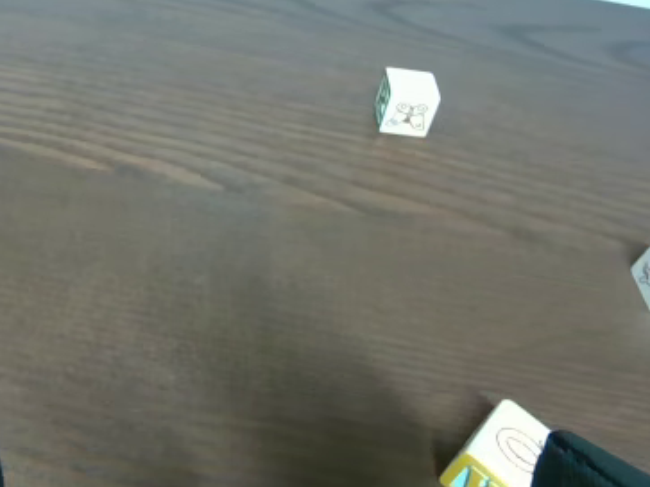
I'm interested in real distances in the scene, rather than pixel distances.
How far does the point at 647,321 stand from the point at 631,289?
0.067 feet

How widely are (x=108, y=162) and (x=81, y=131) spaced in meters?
0.031

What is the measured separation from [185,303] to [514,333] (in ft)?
0.509

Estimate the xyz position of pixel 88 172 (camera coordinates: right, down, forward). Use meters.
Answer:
(-0.125, -0.037, 0.296)

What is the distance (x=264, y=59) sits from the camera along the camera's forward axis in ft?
1.320

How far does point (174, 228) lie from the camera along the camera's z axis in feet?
0.931

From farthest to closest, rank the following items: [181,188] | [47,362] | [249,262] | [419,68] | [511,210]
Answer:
1. [419,68]
2. [511,210]
3. [181,188]
4. [249,262]
5. [47,362]

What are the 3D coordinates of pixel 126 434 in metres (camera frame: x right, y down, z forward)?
(-0.075, 0.072, 0.211)

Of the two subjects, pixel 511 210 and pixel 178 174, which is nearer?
pixel 178 174

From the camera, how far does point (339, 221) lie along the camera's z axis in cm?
31.0

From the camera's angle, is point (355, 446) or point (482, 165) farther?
point (482, 165)

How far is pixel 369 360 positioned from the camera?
257 mm

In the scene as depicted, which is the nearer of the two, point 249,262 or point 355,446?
point 355,446

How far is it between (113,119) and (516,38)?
0.338m

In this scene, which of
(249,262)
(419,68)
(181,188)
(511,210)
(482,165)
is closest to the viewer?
(249,262)

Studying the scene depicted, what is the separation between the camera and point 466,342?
10.79 inches

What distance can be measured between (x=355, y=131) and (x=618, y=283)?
0.169 m

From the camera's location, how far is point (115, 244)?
269mm

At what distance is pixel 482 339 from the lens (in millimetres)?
278

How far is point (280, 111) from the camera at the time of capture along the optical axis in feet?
1.200

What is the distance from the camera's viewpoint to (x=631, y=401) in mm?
272

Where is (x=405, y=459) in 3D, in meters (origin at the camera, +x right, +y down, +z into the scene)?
(0.031, 0.084, 0.229)

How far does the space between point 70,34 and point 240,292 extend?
23.9 cm
